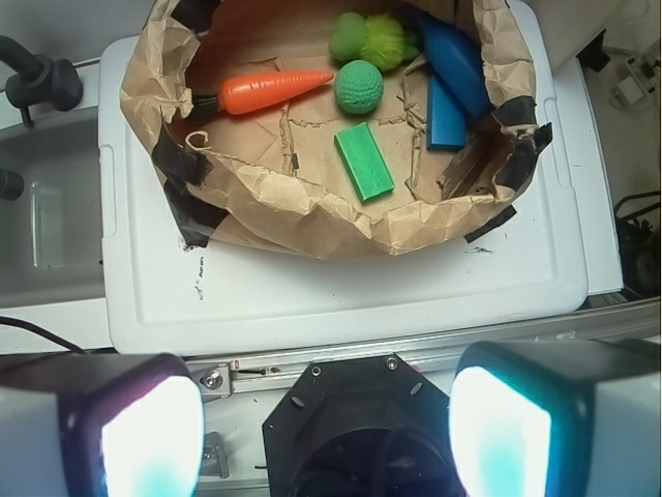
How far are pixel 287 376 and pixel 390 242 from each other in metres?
0.160

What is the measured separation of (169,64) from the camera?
21.0 centimetres

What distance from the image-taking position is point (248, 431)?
29.1 cm

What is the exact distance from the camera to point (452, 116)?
28.4 centimetres

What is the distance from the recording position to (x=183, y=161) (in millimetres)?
195

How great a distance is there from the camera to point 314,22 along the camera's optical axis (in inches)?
11.42

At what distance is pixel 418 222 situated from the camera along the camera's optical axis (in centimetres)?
19.6

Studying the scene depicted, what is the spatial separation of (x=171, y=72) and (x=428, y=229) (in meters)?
0.188

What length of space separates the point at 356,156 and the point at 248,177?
122 mm

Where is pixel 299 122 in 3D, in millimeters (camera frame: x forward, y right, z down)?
(300, -13, -115)

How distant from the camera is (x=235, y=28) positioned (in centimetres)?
28.3

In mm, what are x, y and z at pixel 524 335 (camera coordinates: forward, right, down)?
(290, 185, 72)

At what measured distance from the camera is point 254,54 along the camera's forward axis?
0.981ft

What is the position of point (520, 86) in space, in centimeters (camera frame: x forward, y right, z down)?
(20.0, 12.7, -10.3)

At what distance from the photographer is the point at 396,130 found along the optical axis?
0.298 metres
